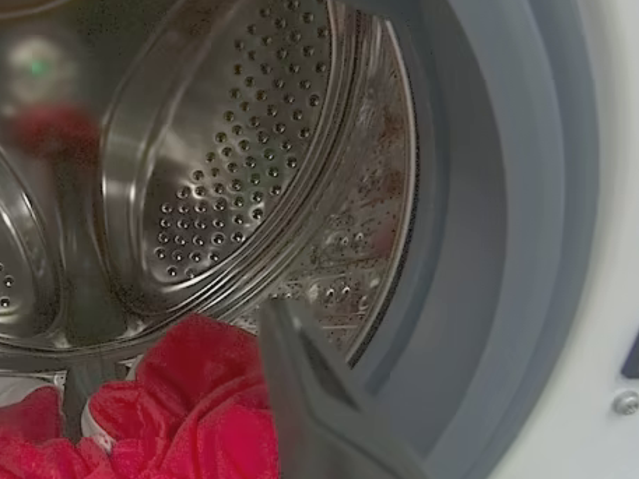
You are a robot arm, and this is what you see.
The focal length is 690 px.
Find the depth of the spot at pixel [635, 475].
28.0 centimetres.

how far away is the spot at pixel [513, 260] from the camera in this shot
21.6 centimetres.

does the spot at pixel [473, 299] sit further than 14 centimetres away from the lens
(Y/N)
Y.

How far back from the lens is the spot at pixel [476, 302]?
23.1 centimetres.

